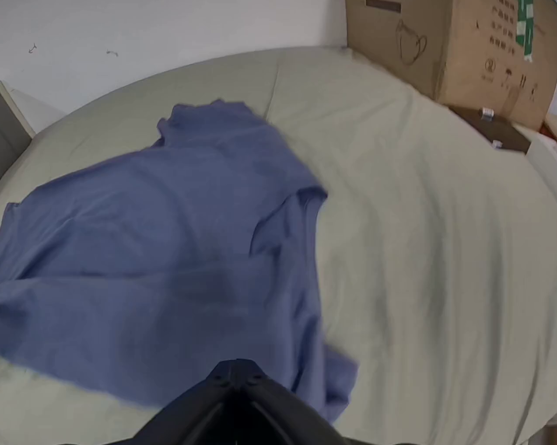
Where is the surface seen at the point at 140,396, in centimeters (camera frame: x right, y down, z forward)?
(-10.8, 14.0, 14.4)

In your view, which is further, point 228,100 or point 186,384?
point 228,100

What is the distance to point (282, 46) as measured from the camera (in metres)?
0.85

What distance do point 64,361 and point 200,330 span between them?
0.493 ft

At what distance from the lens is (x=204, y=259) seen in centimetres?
23.0

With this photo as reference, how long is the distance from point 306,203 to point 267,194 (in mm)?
44

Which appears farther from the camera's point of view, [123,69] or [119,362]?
[123,69]

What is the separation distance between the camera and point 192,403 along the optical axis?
0.202 ft

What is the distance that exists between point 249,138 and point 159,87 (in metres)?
0.55

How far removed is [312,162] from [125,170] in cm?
28.1

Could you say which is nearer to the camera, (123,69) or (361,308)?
(361,308)

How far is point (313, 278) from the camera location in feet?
0.69

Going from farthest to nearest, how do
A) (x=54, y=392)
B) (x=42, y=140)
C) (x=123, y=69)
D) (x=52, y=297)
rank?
(x=123, y=69) → (x=42, y=140) → (x=52, y=297) → (x=54, y=392)

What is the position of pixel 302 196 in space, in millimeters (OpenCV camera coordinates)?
(26, -28, 269)

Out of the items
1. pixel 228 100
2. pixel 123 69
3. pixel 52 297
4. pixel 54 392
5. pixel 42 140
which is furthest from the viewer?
pixel 123 69

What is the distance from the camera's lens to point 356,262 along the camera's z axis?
0.23 meters

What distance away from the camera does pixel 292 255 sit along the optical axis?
220mm

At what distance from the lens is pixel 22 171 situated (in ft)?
1.64

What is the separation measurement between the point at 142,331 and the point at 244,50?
3.375 ft

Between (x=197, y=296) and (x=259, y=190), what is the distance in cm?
13.6

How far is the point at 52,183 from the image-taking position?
349mm

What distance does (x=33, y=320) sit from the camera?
0.17 metres

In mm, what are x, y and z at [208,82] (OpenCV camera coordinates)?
(-173, -390, 600)
